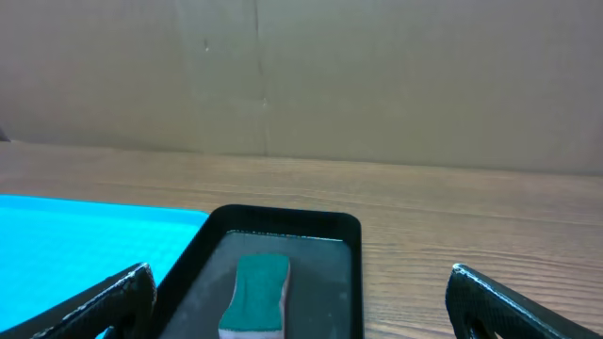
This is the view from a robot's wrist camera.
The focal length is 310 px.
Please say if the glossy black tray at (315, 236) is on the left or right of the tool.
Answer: right
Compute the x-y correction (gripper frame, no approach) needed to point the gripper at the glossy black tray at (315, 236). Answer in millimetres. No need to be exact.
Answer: 19 to the right, 175 down
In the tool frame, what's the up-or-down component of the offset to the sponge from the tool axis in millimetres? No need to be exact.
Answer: 156 down
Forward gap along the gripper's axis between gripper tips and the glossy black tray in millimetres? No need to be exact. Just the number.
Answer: 253
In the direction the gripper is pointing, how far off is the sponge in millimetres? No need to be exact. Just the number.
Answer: 116
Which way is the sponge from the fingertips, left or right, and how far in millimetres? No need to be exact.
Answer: 39 to the left
